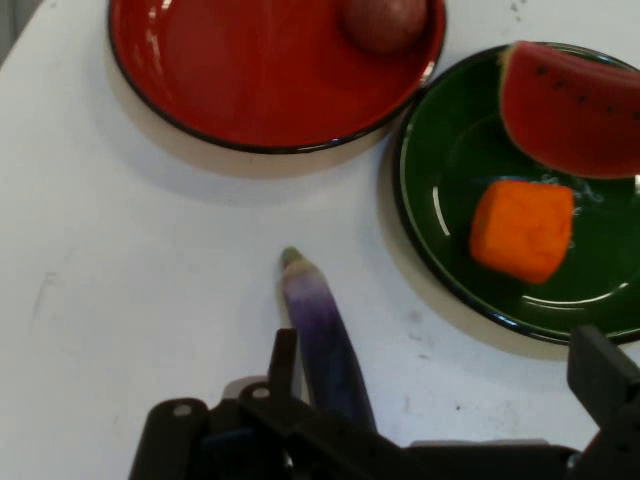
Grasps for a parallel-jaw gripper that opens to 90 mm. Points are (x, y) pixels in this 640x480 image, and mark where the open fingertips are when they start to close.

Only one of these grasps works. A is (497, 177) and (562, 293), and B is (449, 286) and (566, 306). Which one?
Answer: A

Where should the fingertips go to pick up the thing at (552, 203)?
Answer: [[458, 224], [570, 247]]

